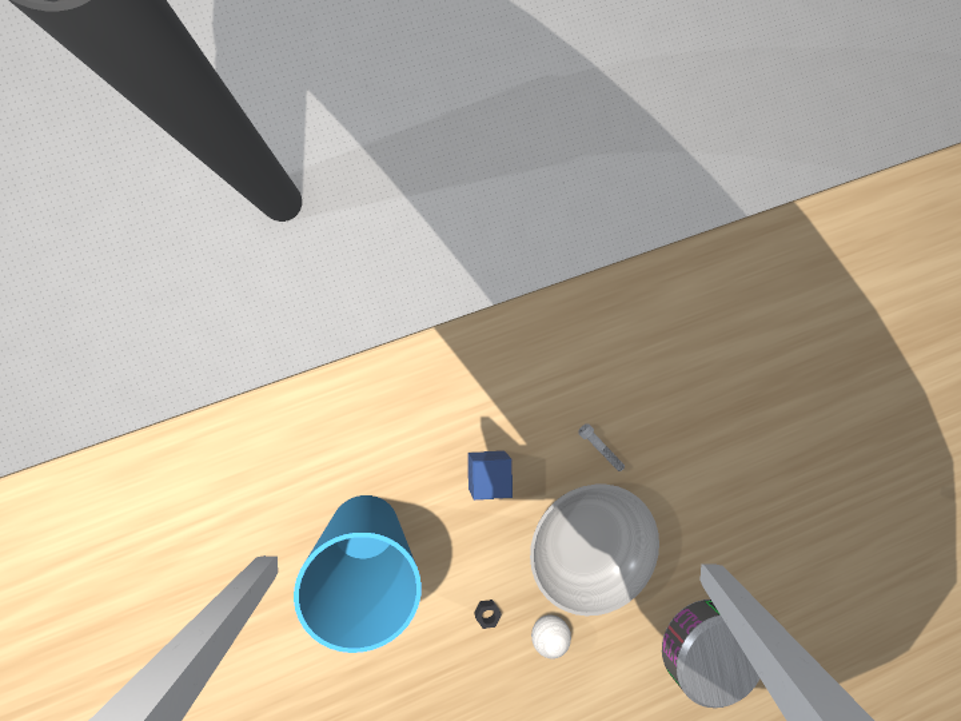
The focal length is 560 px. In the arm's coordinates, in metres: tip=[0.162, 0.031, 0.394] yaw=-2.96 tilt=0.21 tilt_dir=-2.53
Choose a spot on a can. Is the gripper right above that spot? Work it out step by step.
Can: pixel (706, 657)
Going straight down, the gripper lands at: (414, 386)
Offset right in the picture ≈ 0.248 m
Offset up in the picture ≈ -0.234 m
Picture right, in the arm's axes = (cos(yaw), sin(yaw)) = (cos(-2.96), sin(-2.96)) = (-0.984, -0.181)
Picture up, in the arm's axes = (-sin(yaw), cos(yaw)) = (0.181, -0.984)
Move = offset right · picture right + offset up · picture up = 0.248 · (-0.984, -0.181) + (-0.234) · (0.181, -0.984) = (-0.286, 0.185) m
Target = tip + move = (0.162, 0.031) + (-0.286, 0.185) = (-0.124, 0.216) m
Distance to move = √((-0.286)² + 0.185²) = 0.341 m
Lined up (within 0.02 m)? 0.341 ≥ 0.02, so no
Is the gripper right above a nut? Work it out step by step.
Nut: pixel (490, 620)
Going straight down, the gripper lands at: (414, 386)
Offset right in the picture ≈ 0.065 m
Offset up in the picture ≈ -0.201 m
Picture right, in the arm's axes = (cos(yaw), sin(yaw)) = (cos(-2.96), sin(-2.96)) = (-0.984, -0.181)
Picture up, in the arm's axes = (-sin(yaw), cos(yaw)) = (0.181, -0.984)
Move = offset right · picture right + offset up · picture up = 0.065 · (-0.984, -0.181) + (-0.201) · (0.181, -0.984) = (-0.100, 0.186) m
Target = tip + move = (0.162, 0.031) + (-0.100, 0.186) = (0.062, 0.217) m
Distance to move = √((-0.100)² + 0.186²) = 0.211 m
Lined up (within 0.02 m)? 0.211 ≥ 0.02, so no
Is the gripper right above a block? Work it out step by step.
Block: pixel (490, 475)
Going straight down, the gripper lands at: (414, 386)
Offset right in the picture ≈ 0.058 m
Offset up in the picture ≈ -0.068 m
Picture right, in the arm's axes = (cos(yaw), sin(yaw)) = (cos(-2.96), sin(-2.96)) = (-0.984, -0.181)
Picture up, in the arm's axes = (-sin(yaw), cos(yaw)) = (0.181, -0.984)
Move = offset right · picture right + offset up · picture up = 0.058 · (-0.984, -0.181) + (-0.068) · (0.181, -0.984) = (-0.069, 0.056) m
Target = tip + move = (0.162, 0.031) + (-0.069, 0.056) = (0.093, 0.087) m
Distance to move = √((-0.069)² + 0.056²) = 0.089 m
Lined up (within 0.02 m)? 0.089 ≥ 0.02, so no
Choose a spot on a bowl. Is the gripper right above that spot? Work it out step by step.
Bowl: pixel (594, 549)
Going straight down, the gripper lands at: (414, 386)
Offset right in the picture ≈ 0.156 m
Offset up in the picture ≈ -0.145 m
Picture right, in the arm's axes = (cos(yaw), sin(yaw)) = (cos(-2.96), sin(-2.96)) = (-0.984, -0.181)
Picture up, in the arm's axes = (-sin(yaw), cos(yaw)) = (0.181, -0.984)
Move = offset right · picture right + offset up · picture up = 0.156 · (-0.984, -0.181) + (-0.145) · (0.181, -0.984) = (-0.180, 0.114) m
Target = tip + move = (0.162, 0.031) + (-0.180, 0.114) = (-0.018, 0.145) m
Distance to move = √((-0.180)² + 0.114²) = 0.213 m
Lined up (within 0.02 m)? 0.213 ≥ 0.02, so no
